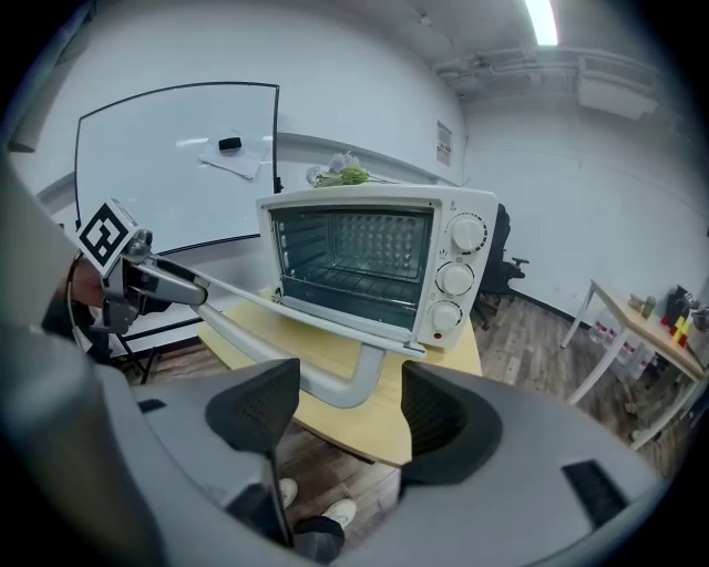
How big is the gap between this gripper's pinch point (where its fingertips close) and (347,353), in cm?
19.8

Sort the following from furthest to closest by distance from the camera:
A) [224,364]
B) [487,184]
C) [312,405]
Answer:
[487,184]
[224,364]
[312,405]

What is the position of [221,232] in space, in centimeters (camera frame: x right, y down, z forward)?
(-70.9, -25.3, 73.6)

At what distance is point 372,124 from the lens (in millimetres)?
1131

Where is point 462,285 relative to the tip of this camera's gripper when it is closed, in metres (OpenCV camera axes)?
(0.152, -0.045, 0.094)

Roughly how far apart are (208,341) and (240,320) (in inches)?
3.61

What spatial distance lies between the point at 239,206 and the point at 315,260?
63.7cm

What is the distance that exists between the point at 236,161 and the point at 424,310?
1.047 metres

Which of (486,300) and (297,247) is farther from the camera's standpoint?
(486,300)

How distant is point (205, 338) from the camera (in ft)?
0.961

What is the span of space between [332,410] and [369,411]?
0.050 metres

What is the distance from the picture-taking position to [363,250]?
52.9cm

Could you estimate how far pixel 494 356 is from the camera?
3.491 feet

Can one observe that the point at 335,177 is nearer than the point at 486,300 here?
Yes

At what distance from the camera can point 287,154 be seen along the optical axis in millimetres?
1000

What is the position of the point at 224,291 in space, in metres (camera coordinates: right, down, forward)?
(-0.976, 0.094, 1.073)

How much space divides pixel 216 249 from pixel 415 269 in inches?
48.73

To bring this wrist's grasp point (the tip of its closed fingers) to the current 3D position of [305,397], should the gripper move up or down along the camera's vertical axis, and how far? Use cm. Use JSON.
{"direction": "down", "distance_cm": 12.0}

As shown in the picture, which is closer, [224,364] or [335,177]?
[224,364]

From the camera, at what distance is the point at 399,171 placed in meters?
1.663

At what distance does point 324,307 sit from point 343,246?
0.255m

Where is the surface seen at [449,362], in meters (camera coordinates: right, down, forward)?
(0.170, 0.149, 0.258)

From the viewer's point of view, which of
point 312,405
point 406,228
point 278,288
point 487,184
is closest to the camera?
point 312,405

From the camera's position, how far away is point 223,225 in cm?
73.2

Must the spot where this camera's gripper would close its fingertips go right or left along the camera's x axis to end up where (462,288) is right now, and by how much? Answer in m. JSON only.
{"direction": "right", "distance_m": 0.153}

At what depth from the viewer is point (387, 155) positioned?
133.4cm

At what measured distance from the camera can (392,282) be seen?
0.484 metres
